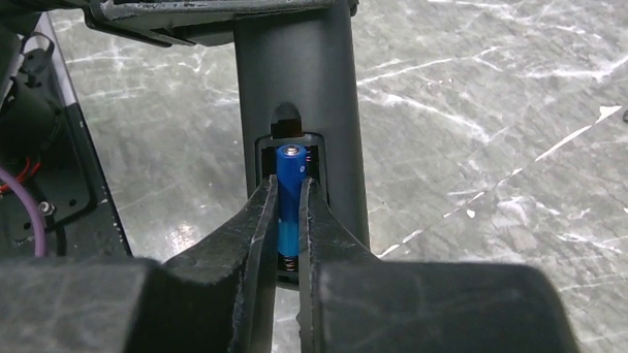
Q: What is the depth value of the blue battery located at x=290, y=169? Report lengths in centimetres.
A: 13.9 cm
